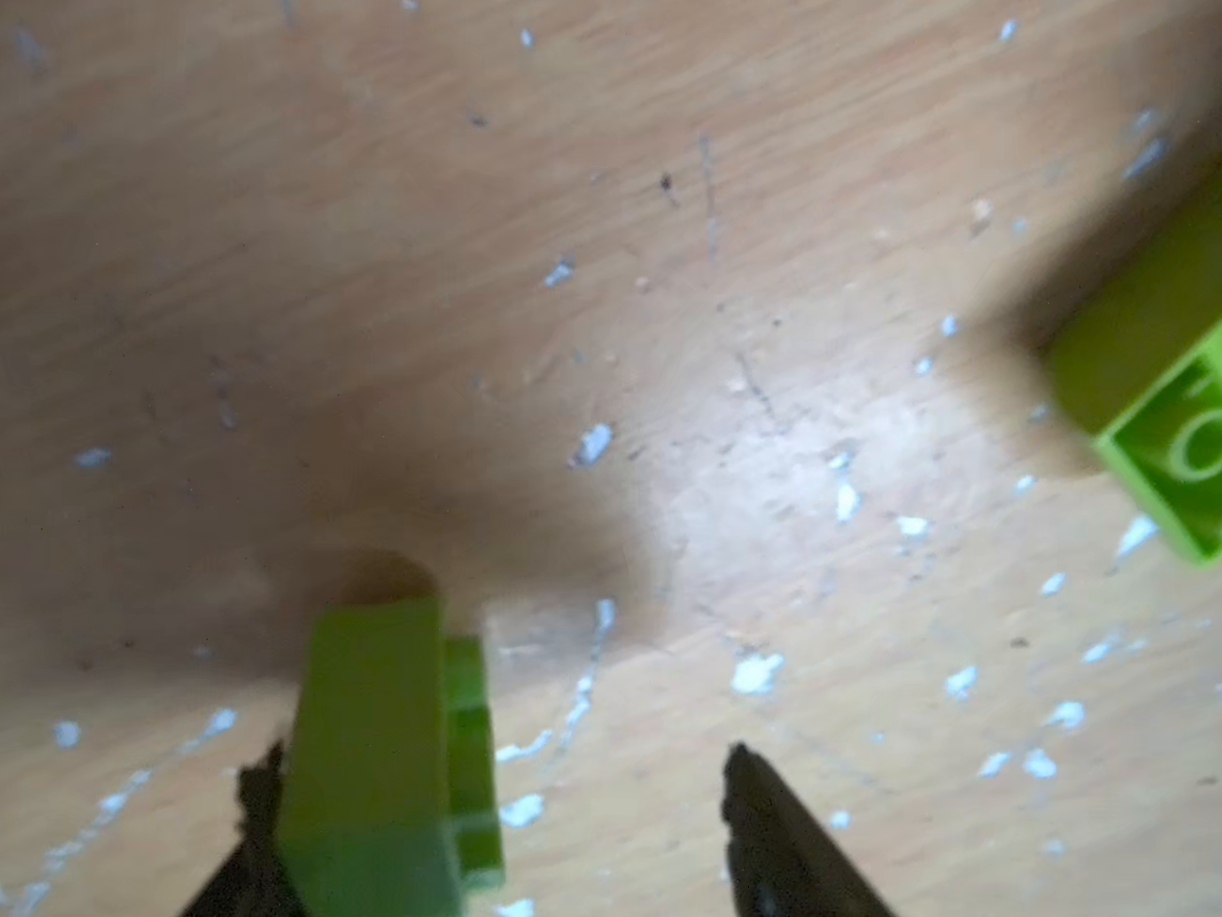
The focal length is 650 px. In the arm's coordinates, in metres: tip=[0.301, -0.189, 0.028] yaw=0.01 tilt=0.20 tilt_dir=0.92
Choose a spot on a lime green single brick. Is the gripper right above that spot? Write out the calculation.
Lime green single brick: at (371, 787)
Where the gripper would land: (506, 692)
Error right in the image ≈ -0.019 m
Error up in the image ≈ 0.017 m (as if seen from straight overhead; perspective puts the point's pixel below the landing spot)
Image right, in the arm's axes = (cos(yaw), sin(yaw)) = (cos(0.01), sin(0.01)) = (1.000, 0.010)
Image up, in the arm's axes = (-sin(yaw), cos(yaw)) = (-0.010, 1.000)
Move = error right * image right + error up * image up = -0.019 * (1.000, 0.010) + 0.017 * (-0.010, 1.000) = (-0.019, 0.017) m
Goal = tip + move = (0.301, -0.189) + (-0.019, 0.017) = (0.282, -0.172) m
Distance to move = sqrt((-0.019)^2 + 0.017^2) = 0.025 m
Lined up (within 0.02 m)? 0.025 >= 0.02, so no
